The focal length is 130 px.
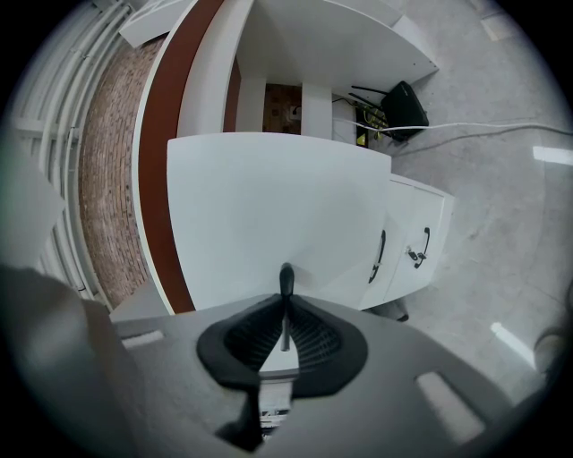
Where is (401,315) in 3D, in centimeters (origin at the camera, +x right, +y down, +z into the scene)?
(55.5, 42.1, 47.7)

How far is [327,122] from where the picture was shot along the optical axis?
21.00 inches

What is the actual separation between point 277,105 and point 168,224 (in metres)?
0.81

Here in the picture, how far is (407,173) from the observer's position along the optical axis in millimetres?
445

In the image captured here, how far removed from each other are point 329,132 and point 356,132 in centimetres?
24.0

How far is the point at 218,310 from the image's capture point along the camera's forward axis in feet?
0.22

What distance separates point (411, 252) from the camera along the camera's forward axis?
0.30 metres

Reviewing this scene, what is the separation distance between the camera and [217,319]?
0.06 m

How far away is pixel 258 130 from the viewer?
1.859ft

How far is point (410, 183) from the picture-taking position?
24.3 cm

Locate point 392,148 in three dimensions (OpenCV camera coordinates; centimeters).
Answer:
(50.5, -38.6, 49.9)

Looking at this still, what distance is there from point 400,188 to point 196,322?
1.240ft

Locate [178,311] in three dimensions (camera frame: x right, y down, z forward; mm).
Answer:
(-176, 134, 164)

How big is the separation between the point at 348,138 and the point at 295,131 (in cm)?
30.2

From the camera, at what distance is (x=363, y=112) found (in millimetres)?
576

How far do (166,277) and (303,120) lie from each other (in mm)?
721

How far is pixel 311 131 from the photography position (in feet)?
1.78

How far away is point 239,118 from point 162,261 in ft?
2.29
